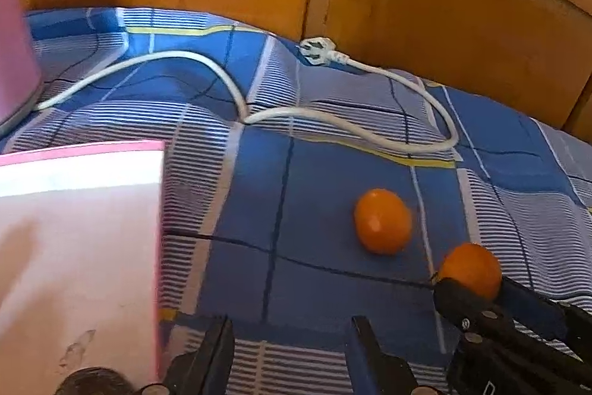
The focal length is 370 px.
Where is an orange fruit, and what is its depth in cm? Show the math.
Pixel: (381, 218)
Endpoints: (383, 189), (383, 253)
Size in pixels = 253 - 189 = 64 px
Real size ≈ 3.7 cm
Distance from the camera = focal length · real size / size in pixels = 370 · 3.7 / 64 = 21.4 cm
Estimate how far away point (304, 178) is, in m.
0.23
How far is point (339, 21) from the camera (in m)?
0.35
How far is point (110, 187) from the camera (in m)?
0.20
